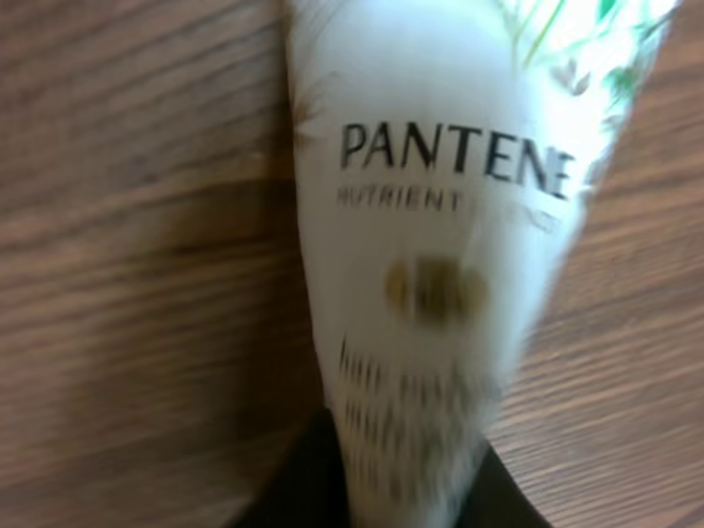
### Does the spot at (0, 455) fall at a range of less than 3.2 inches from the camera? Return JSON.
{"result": false}

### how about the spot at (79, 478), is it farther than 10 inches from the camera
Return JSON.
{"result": false}

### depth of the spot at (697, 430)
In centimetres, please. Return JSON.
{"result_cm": 16.2}

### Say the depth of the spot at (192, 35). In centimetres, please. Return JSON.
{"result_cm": 12.7}

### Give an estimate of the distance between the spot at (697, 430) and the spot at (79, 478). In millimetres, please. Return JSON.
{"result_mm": 209}

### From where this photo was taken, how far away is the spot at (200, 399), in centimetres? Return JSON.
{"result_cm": 14.8}

